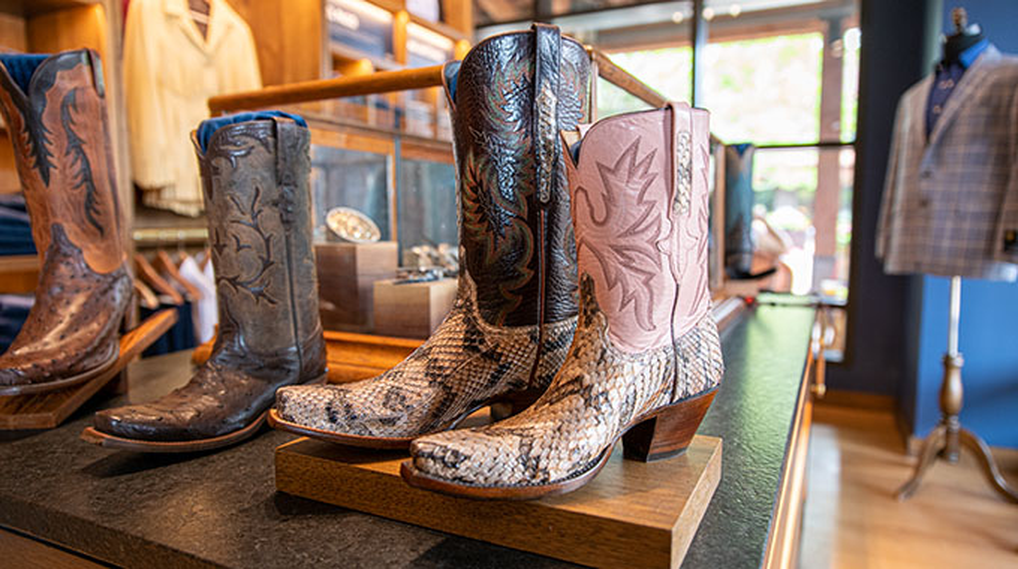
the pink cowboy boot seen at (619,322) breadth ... 12 centimeters
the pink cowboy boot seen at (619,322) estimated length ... 32 centimeters
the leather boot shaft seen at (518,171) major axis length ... 26 centimeters
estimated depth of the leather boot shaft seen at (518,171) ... 74 centimeters
